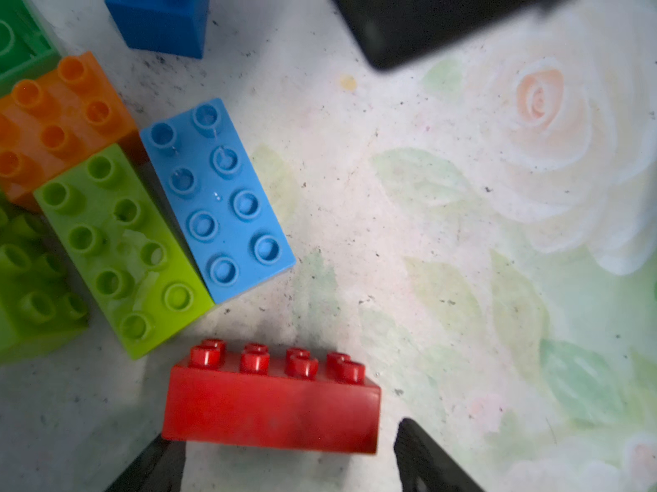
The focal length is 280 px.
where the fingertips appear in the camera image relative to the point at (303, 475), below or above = above
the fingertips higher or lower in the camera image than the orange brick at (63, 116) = lower
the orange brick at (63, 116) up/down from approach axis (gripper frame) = 3.5 inches up
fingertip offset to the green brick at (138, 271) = 1.9 inches to the left, 1.8 inches up, 0.6 inches forward
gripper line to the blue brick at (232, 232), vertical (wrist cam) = 2.2 inches up
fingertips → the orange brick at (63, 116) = 4.8 inches
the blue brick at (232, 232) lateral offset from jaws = 0.8 inches to the left
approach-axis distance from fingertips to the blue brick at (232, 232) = 1.0 inches
